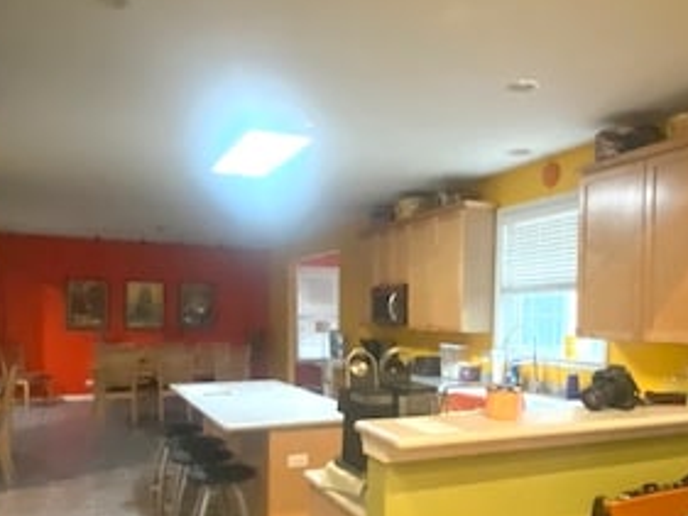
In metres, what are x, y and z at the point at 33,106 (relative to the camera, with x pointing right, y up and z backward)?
(-1.62, 0.77, -3.69)

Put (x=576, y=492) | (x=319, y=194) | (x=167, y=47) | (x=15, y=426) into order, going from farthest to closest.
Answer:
(x=15, y=426), (x=319, y=194), (x=167, y=47), (x=576, y=492)

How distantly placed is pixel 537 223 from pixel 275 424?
248 centimetres

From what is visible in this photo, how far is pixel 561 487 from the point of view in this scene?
1827mm

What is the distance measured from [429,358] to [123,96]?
329 centimetres

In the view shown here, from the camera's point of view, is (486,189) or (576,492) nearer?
(576,492)

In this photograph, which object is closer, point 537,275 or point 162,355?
point 537,275

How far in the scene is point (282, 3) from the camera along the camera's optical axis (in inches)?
94.6

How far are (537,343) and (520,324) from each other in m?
0.24

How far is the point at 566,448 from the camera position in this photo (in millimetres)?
1840

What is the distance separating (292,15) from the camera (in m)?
2.49

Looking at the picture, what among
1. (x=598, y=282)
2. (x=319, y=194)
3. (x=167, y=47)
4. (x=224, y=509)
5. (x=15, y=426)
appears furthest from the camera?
(x=15, y=426)

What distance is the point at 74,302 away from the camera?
33.9ft

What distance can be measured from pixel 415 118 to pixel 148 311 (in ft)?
26.4

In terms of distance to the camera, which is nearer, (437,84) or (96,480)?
(437,84)

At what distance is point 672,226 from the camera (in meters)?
3.07

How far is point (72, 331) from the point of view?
33.9 ft

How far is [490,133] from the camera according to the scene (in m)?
3.90

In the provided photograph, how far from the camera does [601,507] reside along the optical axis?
1.26 meters

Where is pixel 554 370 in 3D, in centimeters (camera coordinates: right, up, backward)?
(147, -79, -423)

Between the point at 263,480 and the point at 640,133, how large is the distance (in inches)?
111

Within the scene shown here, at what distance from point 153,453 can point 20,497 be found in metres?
1.61

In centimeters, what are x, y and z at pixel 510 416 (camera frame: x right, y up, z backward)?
(50, -48, -182)
